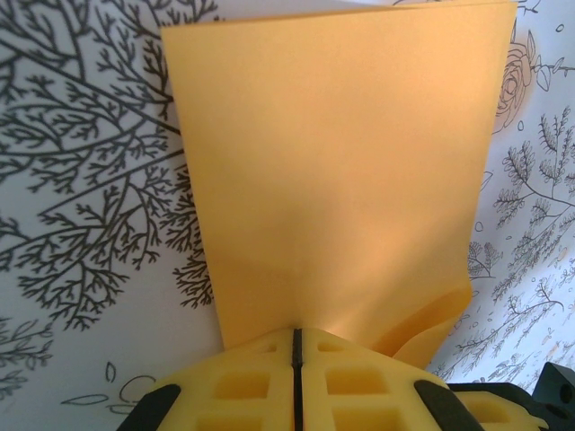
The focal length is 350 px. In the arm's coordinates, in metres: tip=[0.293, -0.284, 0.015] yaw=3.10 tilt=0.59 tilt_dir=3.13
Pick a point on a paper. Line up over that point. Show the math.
Paper: at (340, 171)
Where the gripper would land: (294, 340)
Gap right in the image ≈ 0.011 m
Gap up in the image ≈ 0.047 m
Image right, in the arm's axes = (cos(yaw), sin(yaw)) = (cos(3.10), sin(3.10)) = (-0.999, 0.042)
Image up, in the arm's axes = (-sin(yaw), cos(yaw)) = (-0.042, -0.999)
Move = gap right × image right + gap up × image up = 0.011 × (-0.999, 0.042) + 0.047 × (-0.042, -0.999) = (-0.013, -0.046) m
Target = tip + move = (0.293, -0.284) + (-0.013, -0.046) = (0.280, -0.330) m
Length of the move = √((-0.013)² + (-0.046)²) = 0.048 m
Lined up before moving (within 0.02 m)? 0.048 ≥ 0.02, so no
